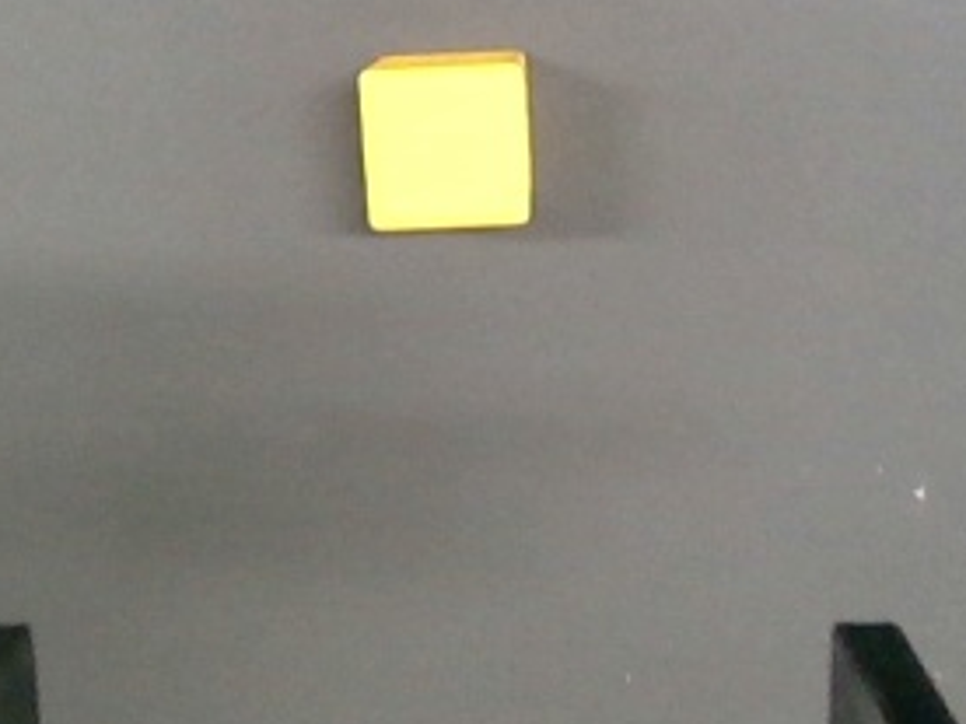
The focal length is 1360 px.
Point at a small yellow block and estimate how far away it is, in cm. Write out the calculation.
Position in the image: (442, 117)
Edge pixels: (441, 53), (449, 228)
Apparent span = √((449 − 441)² + (228 − 53)²) = 175 px
Physical span ≈ 5.4 cm
Distance = focal length × physical span / apparent span = 1360 × 5.4 / 175 = 42.0 cm
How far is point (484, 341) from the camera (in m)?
0.478
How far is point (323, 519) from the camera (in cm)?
49.2
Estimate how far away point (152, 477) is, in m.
0.490
